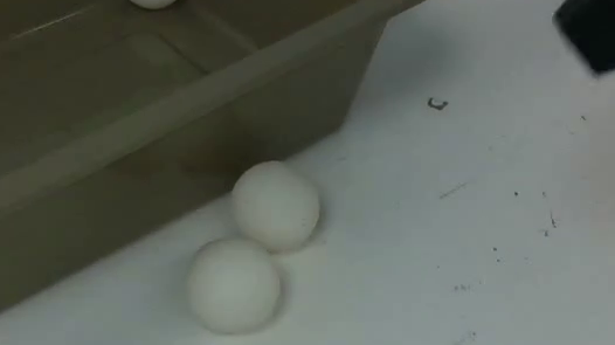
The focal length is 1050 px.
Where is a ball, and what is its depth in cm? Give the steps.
Position in the image: (233, 273)
Endpoints: (187, 286), (281, 286)
Span in pixels = 281 - 187 = 94 px
True span ≈ 3.8 cm
Distance from the camera = focal length · true span / span in pixels = 1050 · 3.8 / 94 = 42.4 cm
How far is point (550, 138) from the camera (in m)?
0.541
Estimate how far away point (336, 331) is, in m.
0.454
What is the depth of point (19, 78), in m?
0.561
